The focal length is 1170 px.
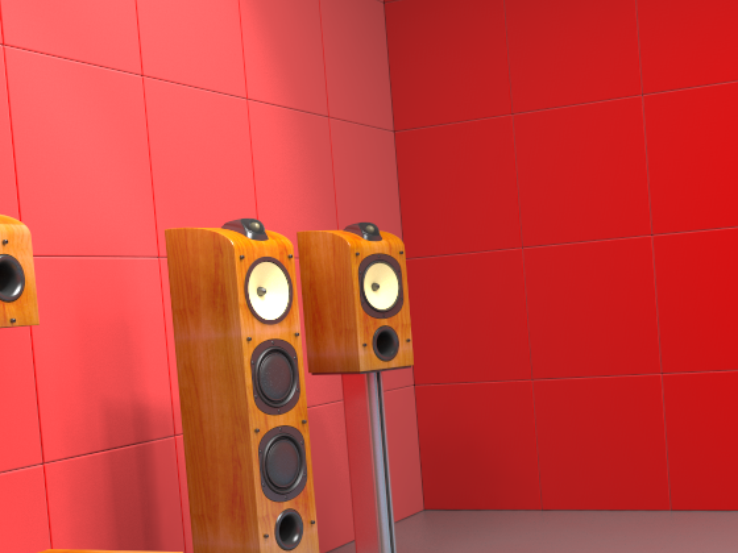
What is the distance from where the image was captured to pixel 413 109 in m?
4.60

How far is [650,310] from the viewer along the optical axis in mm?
4150

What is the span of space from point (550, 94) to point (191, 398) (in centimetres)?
208

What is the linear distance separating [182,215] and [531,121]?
153cm

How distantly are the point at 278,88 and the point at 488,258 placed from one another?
1.06m

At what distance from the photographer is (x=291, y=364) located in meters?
2.86

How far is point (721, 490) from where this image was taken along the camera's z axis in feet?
13.2

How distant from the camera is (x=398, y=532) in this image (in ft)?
13.7

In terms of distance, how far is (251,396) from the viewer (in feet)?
9.00

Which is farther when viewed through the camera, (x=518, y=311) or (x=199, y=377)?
(x=518, y=311)

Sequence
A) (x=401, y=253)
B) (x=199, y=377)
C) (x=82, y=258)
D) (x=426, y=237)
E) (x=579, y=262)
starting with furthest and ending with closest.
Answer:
1. (x=426, y=237)
2. (x=579, y=262)
3. (x=401, y=253)
4. (x=82, y=258)
5. (x=199, y=377)

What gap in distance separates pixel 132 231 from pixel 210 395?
2.08 ft

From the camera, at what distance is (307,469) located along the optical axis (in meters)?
2.87

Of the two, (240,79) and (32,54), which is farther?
(240,79)

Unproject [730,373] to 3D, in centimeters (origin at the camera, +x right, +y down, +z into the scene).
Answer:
(127, 34, 401)

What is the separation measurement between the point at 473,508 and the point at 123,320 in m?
1.87

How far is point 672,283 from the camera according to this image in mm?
4110

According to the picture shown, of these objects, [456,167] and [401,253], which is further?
[456,167]

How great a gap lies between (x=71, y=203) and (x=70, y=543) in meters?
0.85

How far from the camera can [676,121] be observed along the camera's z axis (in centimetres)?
410

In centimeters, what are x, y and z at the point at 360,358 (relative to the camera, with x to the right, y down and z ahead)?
(-2, 23, 320)

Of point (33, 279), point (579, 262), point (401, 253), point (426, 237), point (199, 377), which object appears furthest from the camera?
point (426, 237)

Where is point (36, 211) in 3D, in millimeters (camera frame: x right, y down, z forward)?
(-801, -154, 2921)
